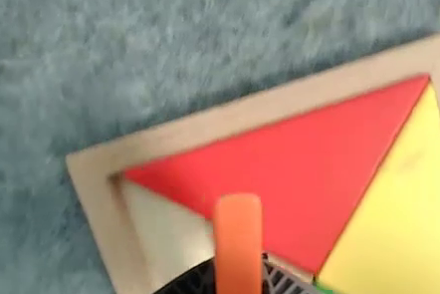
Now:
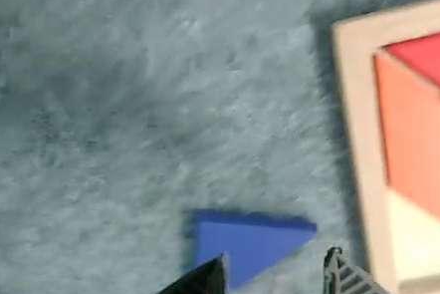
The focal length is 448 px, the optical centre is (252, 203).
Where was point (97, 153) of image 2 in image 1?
out of view
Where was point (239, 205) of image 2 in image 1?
out of view
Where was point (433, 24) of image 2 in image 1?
[162, 148]
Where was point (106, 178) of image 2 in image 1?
out of view
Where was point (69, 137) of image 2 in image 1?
out of view
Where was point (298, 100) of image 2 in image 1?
[57, 232]
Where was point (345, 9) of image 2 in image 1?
[86, 140]
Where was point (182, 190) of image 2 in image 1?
out of view
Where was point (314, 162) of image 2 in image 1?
out of view
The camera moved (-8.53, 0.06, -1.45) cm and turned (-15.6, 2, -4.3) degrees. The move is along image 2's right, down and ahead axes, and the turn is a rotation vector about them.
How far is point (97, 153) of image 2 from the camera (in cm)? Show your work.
In image 1: out of view, so can't triangulate
Depth by eye ~ 16.9 cm
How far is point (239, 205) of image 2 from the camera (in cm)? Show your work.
In image 1: out of view, so can't triangulate
Depth by eye ~ 17.7 cm
